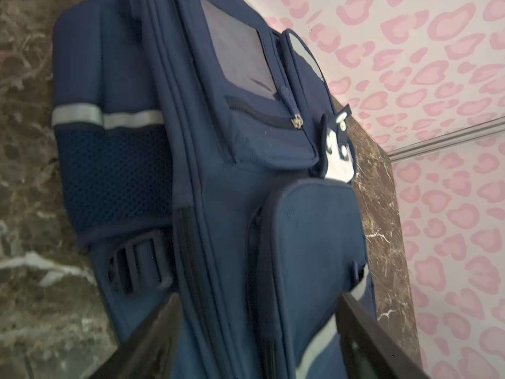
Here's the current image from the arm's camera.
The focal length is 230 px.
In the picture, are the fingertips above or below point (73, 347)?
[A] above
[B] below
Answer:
[A] above
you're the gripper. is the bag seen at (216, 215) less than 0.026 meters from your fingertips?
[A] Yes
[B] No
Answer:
[B] No
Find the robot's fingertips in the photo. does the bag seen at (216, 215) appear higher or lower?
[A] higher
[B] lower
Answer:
[A] higher
